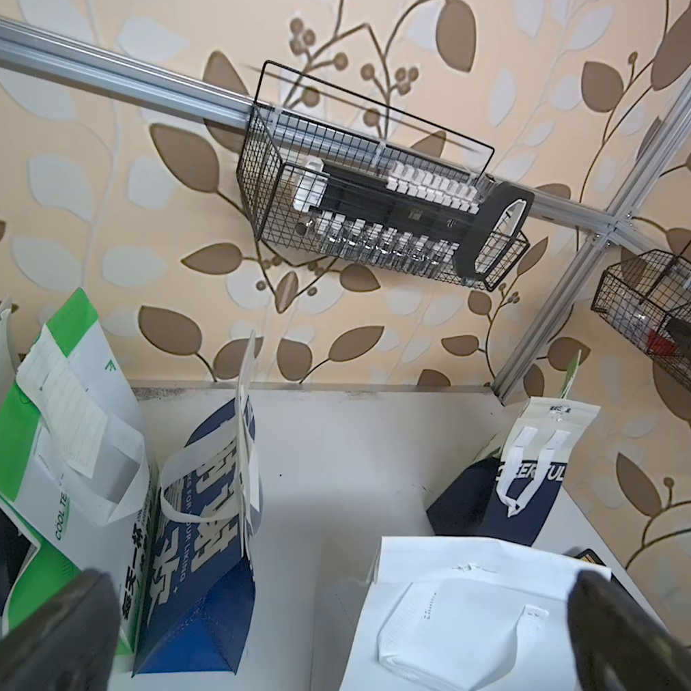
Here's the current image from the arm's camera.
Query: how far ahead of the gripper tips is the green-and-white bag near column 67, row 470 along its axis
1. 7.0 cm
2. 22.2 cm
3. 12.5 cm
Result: 2
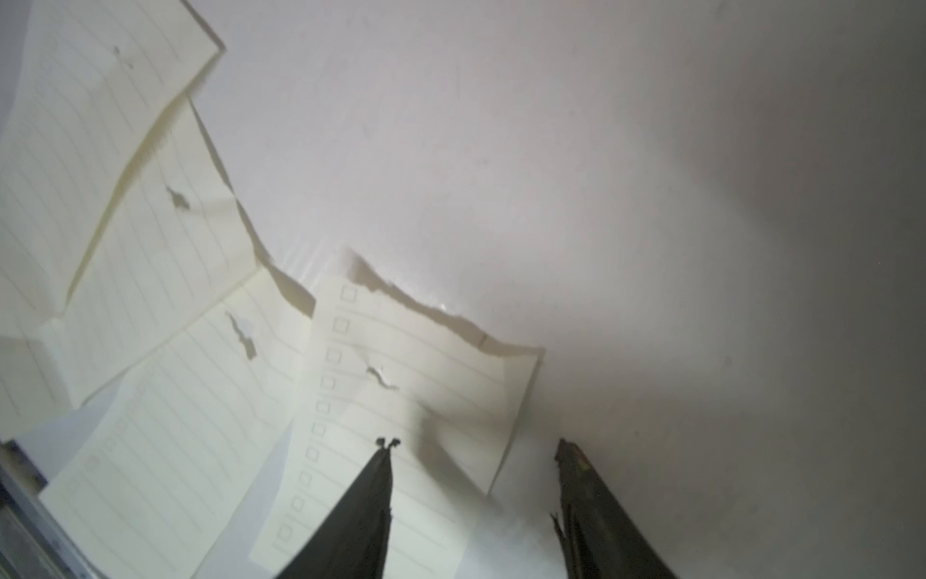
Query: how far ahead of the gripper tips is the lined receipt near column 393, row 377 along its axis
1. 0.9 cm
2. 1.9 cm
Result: 2
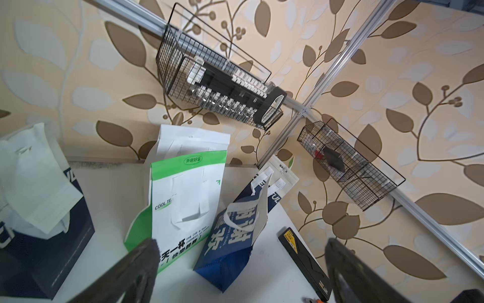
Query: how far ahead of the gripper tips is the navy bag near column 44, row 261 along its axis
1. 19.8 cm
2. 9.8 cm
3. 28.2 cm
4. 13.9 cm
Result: 2
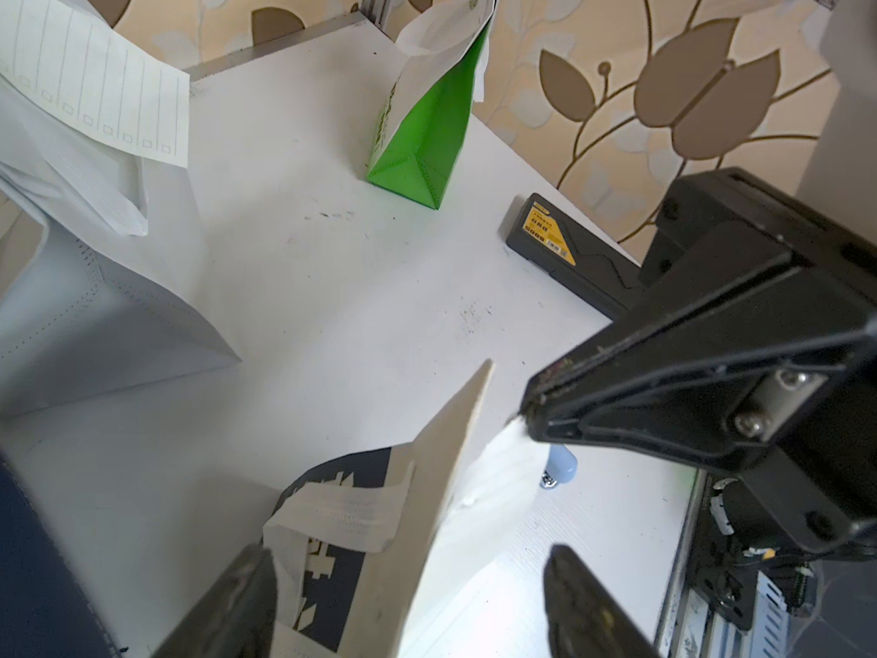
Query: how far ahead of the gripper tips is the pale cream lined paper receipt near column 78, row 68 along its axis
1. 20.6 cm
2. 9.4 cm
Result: 1
